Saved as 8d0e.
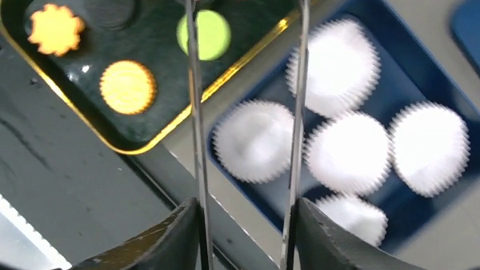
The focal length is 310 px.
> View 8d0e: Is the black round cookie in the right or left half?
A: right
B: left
B: left
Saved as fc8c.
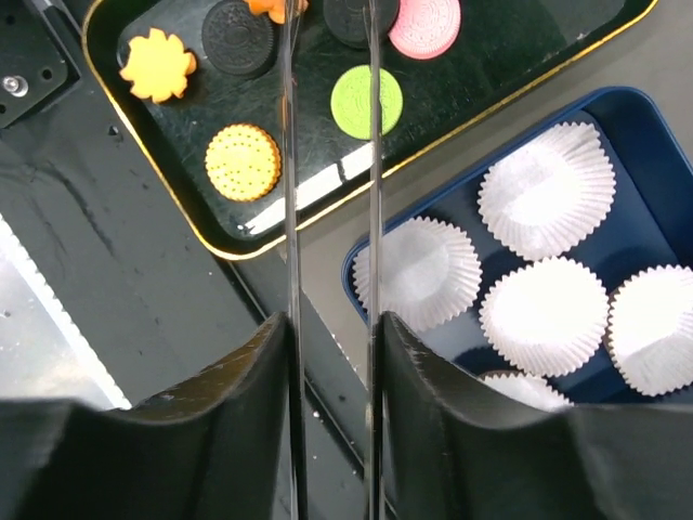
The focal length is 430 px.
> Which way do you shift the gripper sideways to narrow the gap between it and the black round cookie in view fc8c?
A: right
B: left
B: left
